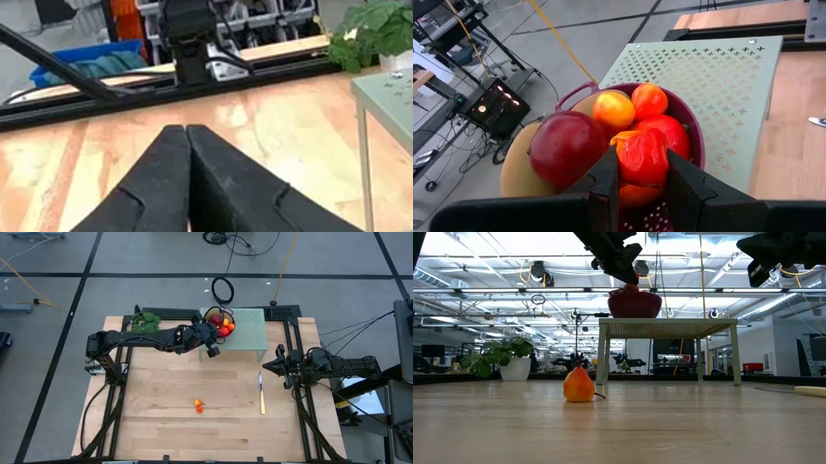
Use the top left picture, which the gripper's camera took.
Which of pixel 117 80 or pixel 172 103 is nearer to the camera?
pixel 172 103

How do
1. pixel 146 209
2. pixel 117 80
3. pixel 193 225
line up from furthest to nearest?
pixel 117 80 > pixel 193 225 > pixel 146 209

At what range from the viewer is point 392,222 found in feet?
1.552

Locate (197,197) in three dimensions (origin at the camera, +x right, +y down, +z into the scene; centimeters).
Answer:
(-0.2, 1.4, 9.0)

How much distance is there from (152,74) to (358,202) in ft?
1.488

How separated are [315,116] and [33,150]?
397 mm

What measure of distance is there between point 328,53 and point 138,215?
0.734m

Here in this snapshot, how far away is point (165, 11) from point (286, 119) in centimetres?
22.7

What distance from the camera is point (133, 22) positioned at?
9.064 ft

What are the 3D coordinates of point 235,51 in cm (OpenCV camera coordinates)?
(4.9, -11.4, 87.9)

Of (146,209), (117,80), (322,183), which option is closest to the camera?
(146,209)

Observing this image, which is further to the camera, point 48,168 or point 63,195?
point 48,168

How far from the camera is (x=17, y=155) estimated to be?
69.6cm

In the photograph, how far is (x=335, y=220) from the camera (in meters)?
0.069

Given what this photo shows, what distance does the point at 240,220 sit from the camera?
7.0cm

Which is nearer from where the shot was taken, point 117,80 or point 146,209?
point 146,209

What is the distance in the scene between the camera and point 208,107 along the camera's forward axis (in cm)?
75.0

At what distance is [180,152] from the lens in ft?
0.297

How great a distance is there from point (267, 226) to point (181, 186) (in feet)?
0.052

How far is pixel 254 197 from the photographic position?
7.5cm

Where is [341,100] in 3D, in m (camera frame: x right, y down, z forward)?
(0.179, -0.023, 0.704)

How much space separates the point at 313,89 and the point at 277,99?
0.057 meters

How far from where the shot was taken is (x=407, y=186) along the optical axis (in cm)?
51.4
